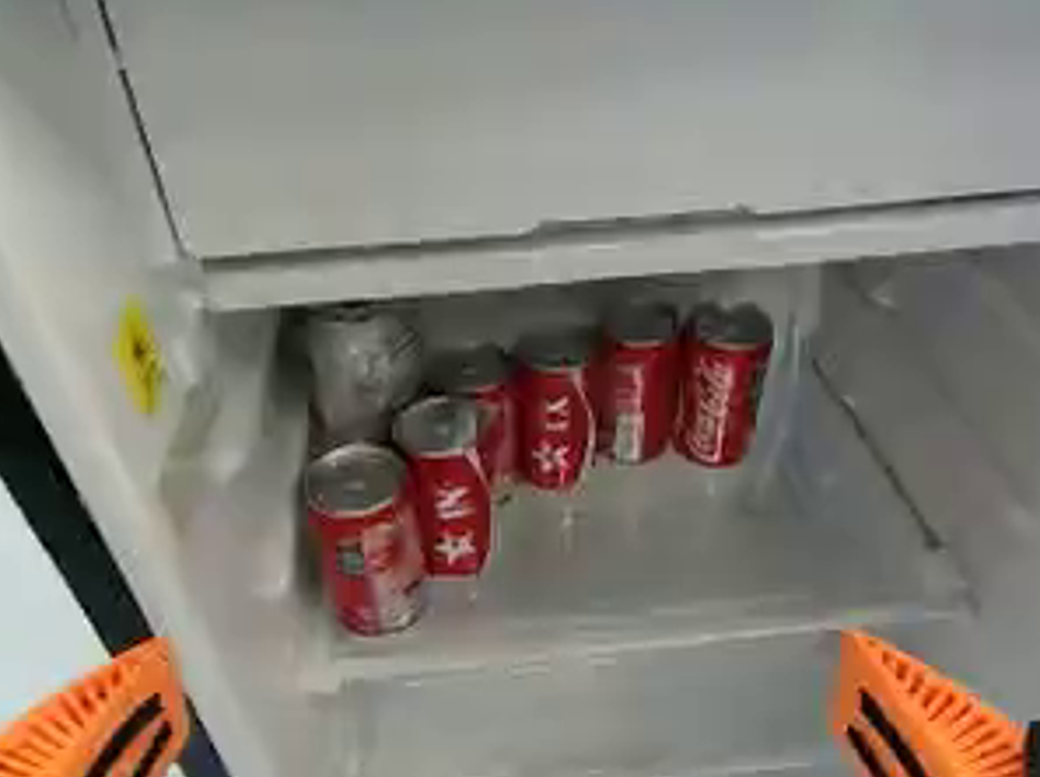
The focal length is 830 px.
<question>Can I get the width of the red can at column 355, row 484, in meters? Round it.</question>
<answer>roughly 0.05 meters</answer>
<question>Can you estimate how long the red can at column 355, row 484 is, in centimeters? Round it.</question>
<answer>roughly 11 centimeters</answer>
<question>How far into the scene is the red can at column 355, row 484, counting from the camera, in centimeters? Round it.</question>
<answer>roughly 44 centimeters</answer>
